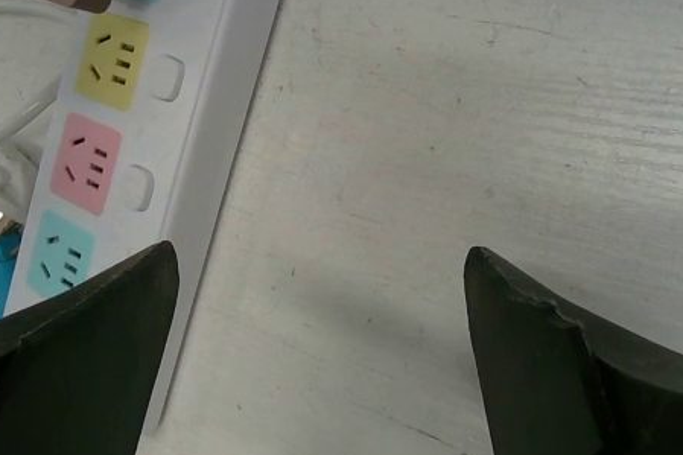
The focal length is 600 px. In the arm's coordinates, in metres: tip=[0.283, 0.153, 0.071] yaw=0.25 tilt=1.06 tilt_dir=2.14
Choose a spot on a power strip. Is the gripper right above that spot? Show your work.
Power strip: at (155, 93)
Where the gripper would land: (409, 257)
Error right in the image ≈ -0.083 m
Error up in the image ≈ 0.057 m
Image right, in the arm's axes = (cos(yaw), sin(yaw)) = (cos(0.25), sin(0.25)) = (0.969, 0.247)
Image up, in the arm's axes = (-sin(yaw), cos(yaw)) = (-0.247, 0.969)
Move = error right × image right + error up × image up = -0.083 × (0.969, 0.247) + 0.057 × (-0.247, 0.969) = (-0.095, 0.035) m
Target = tip + move = (0.283, 0.153) + (-0.095, 0.035) = (0.188, 0.188) m
Distance to move = √((-0.095)² + 0.035²) = 0.101 m
Lined up (within 0.02 m)? 0.101 ≥ 0.02, so no
